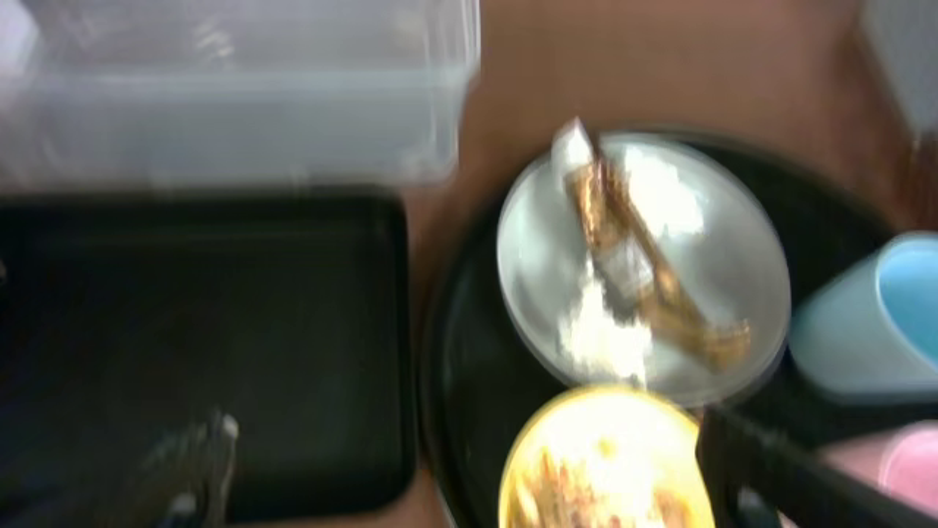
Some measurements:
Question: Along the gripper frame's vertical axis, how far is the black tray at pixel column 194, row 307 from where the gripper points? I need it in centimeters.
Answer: Move 8.1 centimeters down.

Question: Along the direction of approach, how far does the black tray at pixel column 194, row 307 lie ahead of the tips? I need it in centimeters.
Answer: The black tray at pixel column 194, row 307 is 18.3 centimeters ahead.

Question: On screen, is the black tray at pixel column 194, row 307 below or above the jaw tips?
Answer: In the picture, the black tray at pixel column 194, row 307 is above the jaw tips.

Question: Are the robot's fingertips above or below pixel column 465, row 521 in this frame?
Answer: In the frame, the robot's fingertips are above pixel column 465, row 521.

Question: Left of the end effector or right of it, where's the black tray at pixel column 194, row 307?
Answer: My answer: left.

